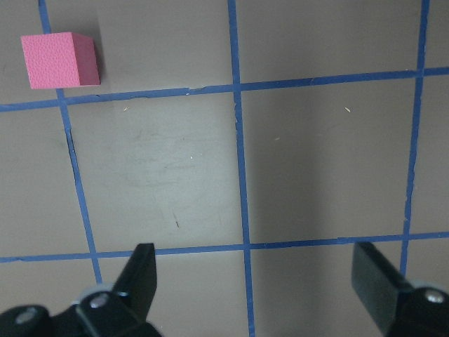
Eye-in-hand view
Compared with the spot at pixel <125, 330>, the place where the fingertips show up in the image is higher.
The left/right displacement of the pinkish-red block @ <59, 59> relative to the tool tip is 20.9 centimeters left.
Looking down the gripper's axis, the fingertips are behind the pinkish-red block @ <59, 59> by 23.3 centimeters.
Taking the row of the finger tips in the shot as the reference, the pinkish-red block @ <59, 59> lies above it.
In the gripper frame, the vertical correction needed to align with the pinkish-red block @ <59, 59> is 11.4 centimeters up.
